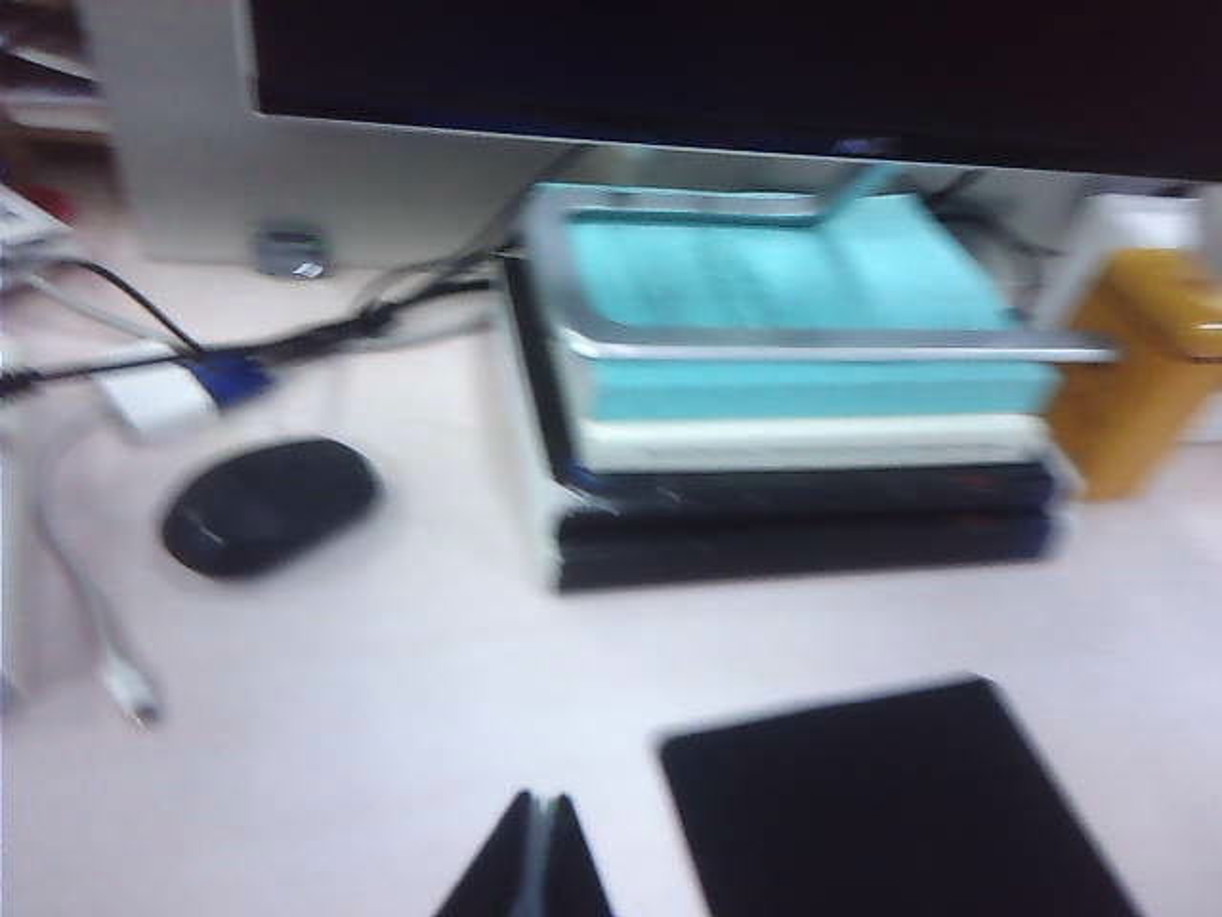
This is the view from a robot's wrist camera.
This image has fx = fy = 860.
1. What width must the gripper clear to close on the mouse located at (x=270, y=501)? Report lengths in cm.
Roughly 5.8 centimetres
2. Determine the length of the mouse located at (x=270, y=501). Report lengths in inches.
Roughly 3.7 inches
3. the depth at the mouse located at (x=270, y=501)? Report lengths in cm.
Roughly 39.2 centimetres
